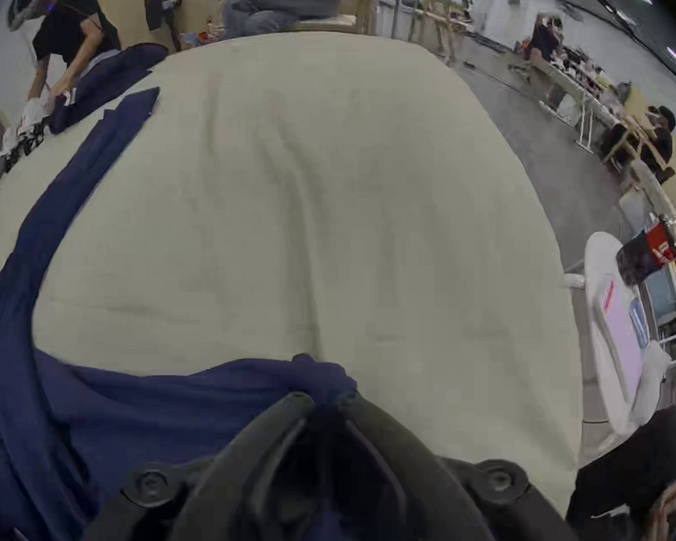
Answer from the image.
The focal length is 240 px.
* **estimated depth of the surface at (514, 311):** 15.3 centimeters
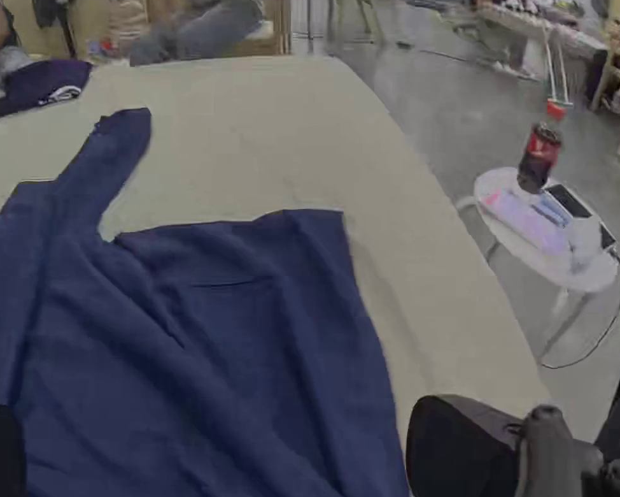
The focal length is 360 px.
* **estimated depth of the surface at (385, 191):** 53.9 centimeters
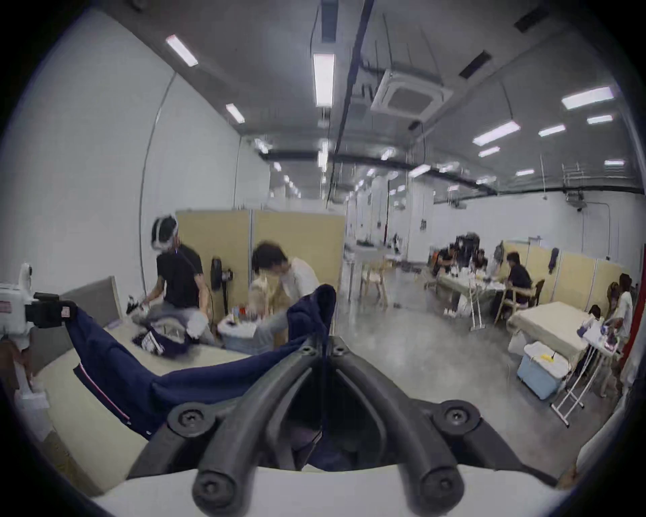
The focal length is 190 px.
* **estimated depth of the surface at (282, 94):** 434.0 centimeters
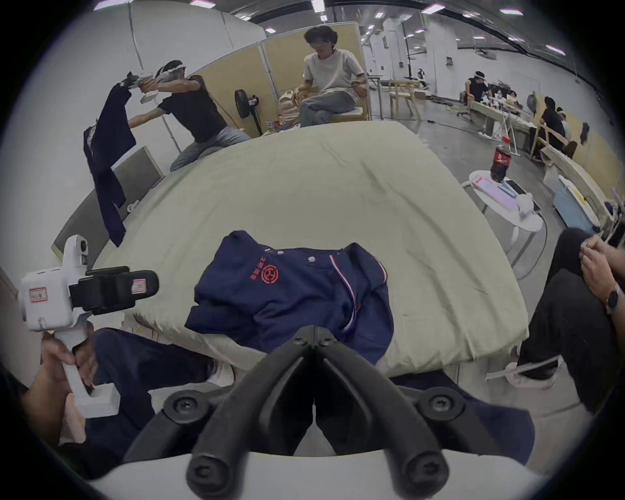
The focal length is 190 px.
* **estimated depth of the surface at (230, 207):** 51.5 centimeters
